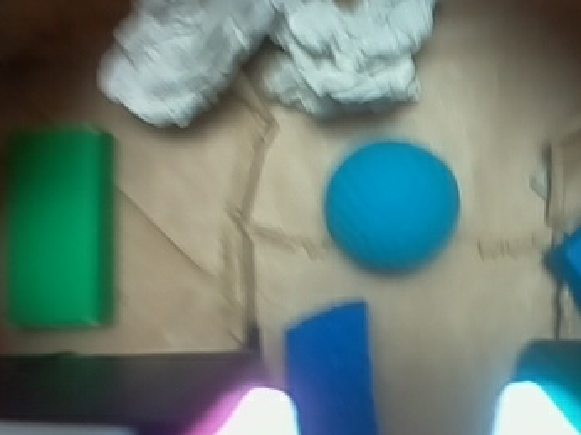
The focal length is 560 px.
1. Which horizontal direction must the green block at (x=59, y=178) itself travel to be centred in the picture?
right
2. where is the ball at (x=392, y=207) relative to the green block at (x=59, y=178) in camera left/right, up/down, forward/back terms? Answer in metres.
right 0.106 meters, down 0.009 meters and back 0.015 meters
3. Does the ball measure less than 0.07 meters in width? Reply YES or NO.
YES
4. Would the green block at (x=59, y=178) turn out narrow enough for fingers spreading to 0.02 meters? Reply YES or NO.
NO
